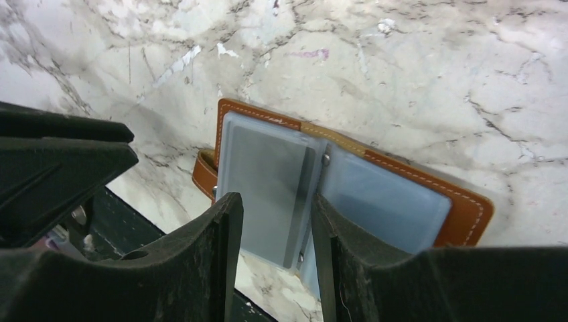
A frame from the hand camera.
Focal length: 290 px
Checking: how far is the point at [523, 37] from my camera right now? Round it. 11 cm
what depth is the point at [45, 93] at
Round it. 31 cm
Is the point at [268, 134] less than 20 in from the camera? yes
